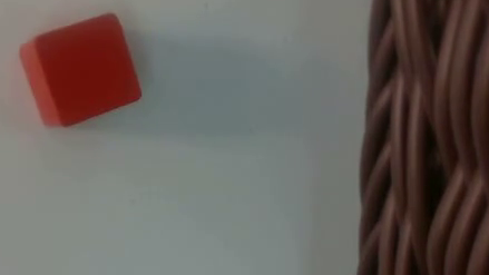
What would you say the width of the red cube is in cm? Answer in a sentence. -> For the red cube, the width is 3.7 cm.
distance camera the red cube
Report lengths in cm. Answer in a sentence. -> From the look of it, the red cube is 21.9 cm from the camera.
